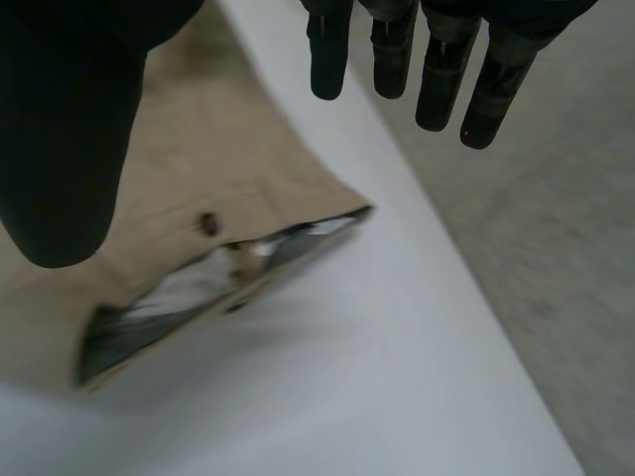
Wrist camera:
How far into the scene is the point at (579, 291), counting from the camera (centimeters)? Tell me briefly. In camera coordinates, the point at (579, 291) has a depth of 56.6cm.
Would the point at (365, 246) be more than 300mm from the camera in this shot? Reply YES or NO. YES.
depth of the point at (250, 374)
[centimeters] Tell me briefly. Relative to the camera, the point at (250, 374) sits at a depth of 26.8cm.
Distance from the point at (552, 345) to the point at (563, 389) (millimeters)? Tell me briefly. Measured point to point, the point at (563, 389) and the point at (552, 345) are 63mm apart.
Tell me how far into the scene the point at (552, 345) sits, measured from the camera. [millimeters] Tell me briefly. The camera is separated from the point at (552, 345) by 585mm.
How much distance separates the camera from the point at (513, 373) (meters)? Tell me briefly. The range from the camera to the point at (513, 373) is 0.567m.
